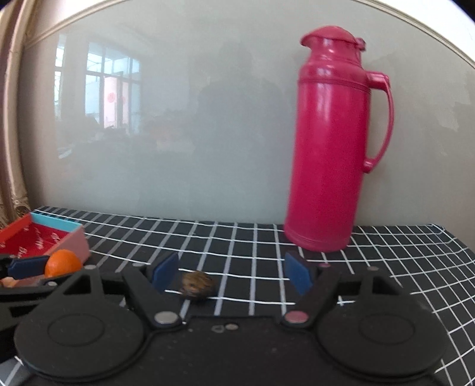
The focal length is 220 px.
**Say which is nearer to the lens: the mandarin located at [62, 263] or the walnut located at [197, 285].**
the mandarin

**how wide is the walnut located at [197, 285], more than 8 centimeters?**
no

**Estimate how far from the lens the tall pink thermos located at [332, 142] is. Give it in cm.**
30.8 centimeters

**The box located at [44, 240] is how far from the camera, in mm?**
319 millimeters

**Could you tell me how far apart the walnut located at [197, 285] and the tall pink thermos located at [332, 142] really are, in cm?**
27.9 centimeters

